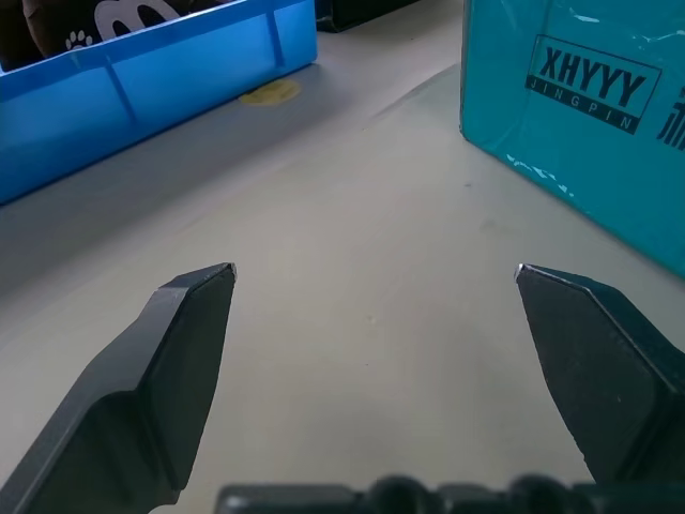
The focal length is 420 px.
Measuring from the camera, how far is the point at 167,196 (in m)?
0.223

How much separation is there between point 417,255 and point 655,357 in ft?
0.358

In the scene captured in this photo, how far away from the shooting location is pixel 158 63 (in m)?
0.251

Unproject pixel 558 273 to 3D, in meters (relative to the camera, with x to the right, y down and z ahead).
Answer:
(0.047, 0.004, 0.090)

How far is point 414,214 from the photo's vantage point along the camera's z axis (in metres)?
0.187

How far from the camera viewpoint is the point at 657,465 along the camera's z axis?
0.061 m

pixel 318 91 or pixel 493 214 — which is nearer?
pixel 493 214

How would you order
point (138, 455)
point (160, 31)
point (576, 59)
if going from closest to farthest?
1. point (138, 455)
2. point (576, 59)
3. point (160, 31)

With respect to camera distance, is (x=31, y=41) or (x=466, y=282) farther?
(x=31, y=41)

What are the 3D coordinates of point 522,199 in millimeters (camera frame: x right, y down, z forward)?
(83, -26, 191)

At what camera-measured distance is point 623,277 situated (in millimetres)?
154

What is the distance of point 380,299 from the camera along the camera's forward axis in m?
0.154

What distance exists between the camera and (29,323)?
165 millimetres

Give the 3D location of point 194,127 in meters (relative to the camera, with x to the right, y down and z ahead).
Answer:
(-0.098, -0.086, 0.280)

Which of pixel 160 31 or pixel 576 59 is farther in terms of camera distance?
pixel 160 31

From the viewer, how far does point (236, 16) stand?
0.884 feet

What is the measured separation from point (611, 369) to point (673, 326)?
0.094 meters

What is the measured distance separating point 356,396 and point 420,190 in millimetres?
109

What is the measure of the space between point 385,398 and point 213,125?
22.4cm

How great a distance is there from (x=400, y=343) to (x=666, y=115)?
0.390 feet

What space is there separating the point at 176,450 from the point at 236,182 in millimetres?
175

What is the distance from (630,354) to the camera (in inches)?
2.52

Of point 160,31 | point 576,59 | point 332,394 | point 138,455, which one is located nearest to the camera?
point 138,455
